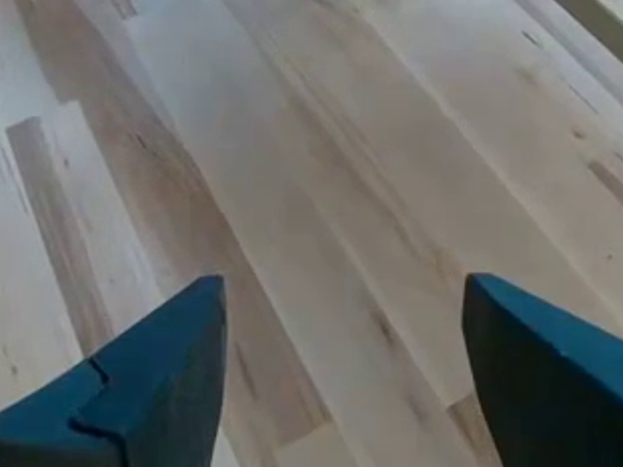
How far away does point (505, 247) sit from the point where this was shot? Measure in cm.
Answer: Close to 32.0 centimeters.
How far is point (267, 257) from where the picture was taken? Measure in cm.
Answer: Somewhere near 32.1 centimeters.
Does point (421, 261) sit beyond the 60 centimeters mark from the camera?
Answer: no
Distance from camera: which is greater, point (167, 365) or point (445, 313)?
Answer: Point (445, 313) is further.
